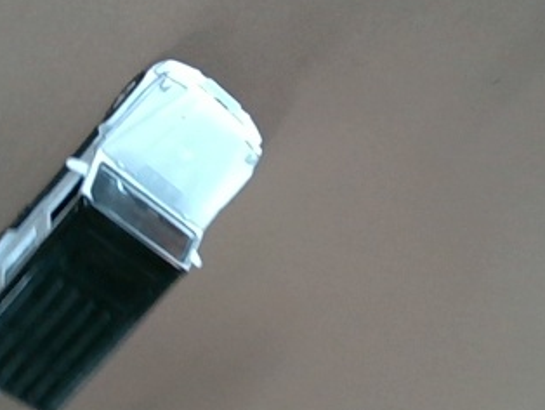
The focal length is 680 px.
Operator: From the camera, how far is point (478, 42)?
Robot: 27.1 centimetres
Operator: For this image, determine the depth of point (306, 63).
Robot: 25.6 centimetres
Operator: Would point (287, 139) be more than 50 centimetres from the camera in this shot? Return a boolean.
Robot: False
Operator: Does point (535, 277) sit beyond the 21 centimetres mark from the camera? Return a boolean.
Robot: True
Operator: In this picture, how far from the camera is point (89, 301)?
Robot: 21.7 centimetres
